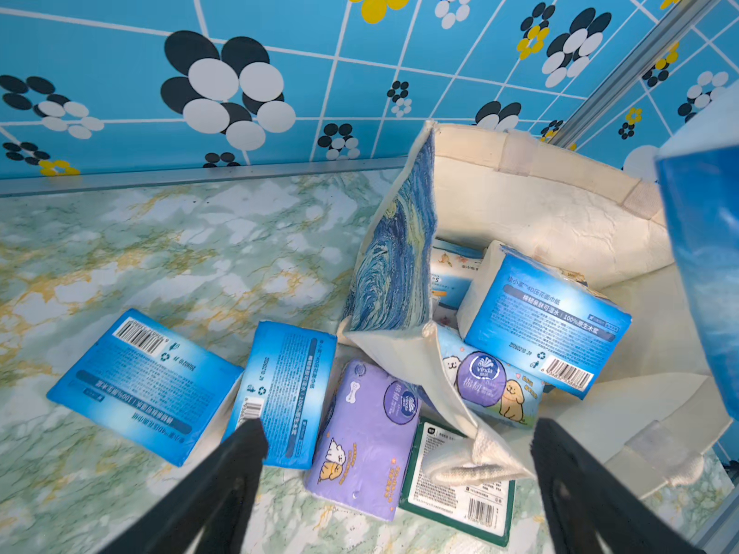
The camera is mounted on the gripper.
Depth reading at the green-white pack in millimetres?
364
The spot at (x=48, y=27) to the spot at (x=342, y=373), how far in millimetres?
445
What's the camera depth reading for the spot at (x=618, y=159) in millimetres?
647
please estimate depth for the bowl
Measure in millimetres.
not in the image
